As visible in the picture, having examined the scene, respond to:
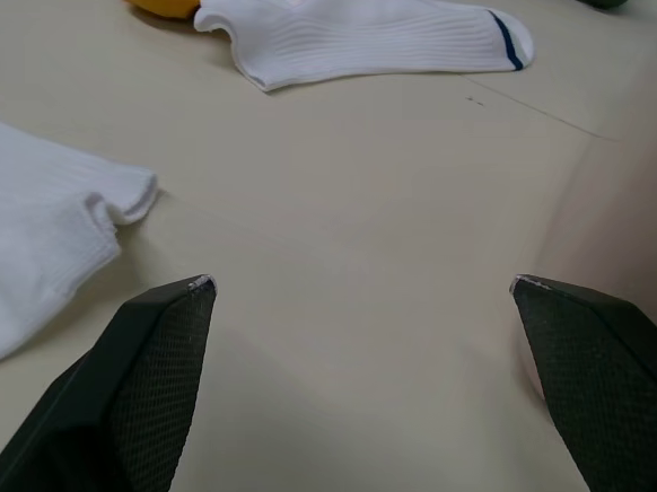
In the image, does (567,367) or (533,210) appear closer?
(567,367)

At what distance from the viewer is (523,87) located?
0.272m

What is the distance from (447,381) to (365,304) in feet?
0.114

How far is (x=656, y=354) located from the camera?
0.063 m

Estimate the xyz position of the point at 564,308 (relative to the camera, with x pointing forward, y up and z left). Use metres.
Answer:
(0.082, -0.012, -0.044)

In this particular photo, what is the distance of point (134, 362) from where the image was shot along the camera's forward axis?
0.062 m

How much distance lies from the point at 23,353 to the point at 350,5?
246 millimetres

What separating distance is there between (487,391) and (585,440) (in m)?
0.056

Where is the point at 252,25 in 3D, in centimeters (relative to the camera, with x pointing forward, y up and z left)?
(23.1, 11.6, 4.0)

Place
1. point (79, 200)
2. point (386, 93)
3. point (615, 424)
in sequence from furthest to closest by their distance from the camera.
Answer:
point (386, 93), point (79, 200), point (615, 424)

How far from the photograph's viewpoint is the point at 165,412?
0.071 metres

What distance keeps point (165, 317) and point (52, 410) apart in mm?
21

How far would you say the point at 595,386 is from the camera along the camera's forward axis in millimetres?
72

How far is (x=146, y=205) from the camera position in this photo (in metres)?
0.158

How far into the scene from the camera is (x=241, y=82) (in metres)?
0.224

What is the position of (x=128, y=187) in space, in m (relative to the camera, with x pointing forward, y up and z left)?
(0.160, 0.021, 0.073)

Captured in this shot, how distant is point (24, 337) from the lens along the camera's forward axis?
119 millimetres

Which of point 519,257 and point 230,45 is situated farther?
point 230,45

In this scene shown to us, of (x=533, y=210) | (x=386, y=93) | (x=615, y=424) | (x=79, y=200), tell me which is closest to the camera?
(x=615, y=424)

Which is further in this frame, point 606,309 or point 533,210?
point 533,210

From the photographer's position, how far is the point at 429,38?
0.275 m

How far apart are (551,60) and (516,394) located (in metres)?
0.269

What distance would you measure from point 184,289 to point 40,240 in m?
0.083
